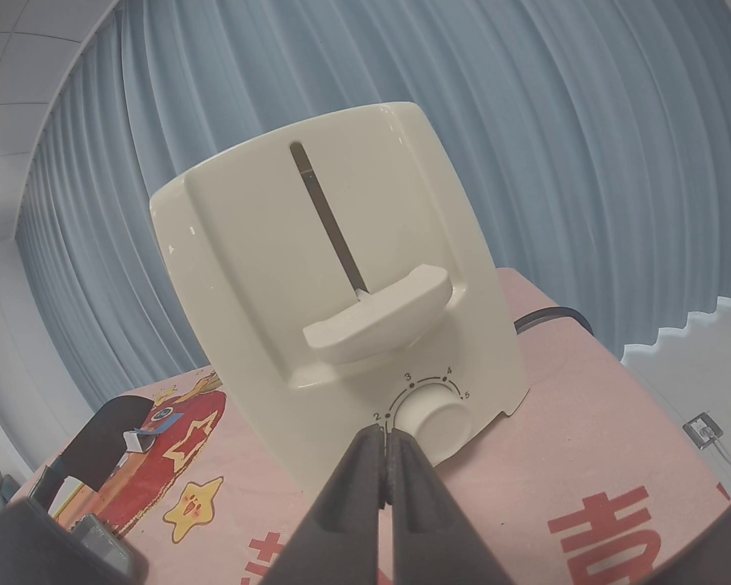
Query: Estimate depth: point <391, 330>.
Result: Roughly 0.072 m
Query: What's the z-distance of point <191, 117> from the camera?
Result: Roughly 0.817 m
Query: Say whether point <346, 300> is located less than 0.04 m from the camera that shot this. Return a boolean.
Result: False
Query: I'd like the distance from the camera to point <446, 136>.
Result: Roughly 0.717 m
